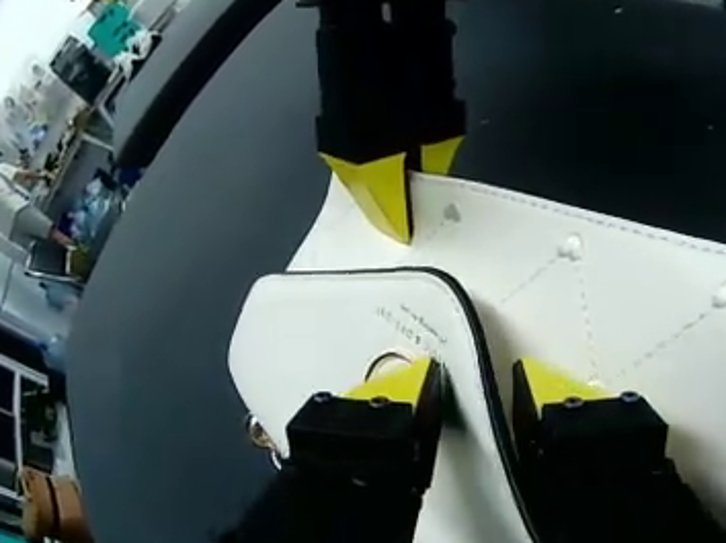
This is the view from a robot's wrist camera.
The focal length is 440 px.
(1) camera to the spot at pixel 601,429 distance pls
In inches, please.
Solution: 2.9 inches.
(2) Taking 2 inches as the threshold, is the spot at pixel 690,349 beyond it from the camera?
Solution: Yes.
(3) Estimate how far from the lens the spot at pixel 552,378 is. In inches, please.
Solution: 3.9 inches.
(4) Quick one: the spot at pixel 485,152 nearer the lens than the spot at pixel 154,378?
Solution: Yes.
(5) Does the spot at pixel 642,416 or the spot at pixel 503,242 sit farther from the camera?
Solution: The spot at pixel 503,242.
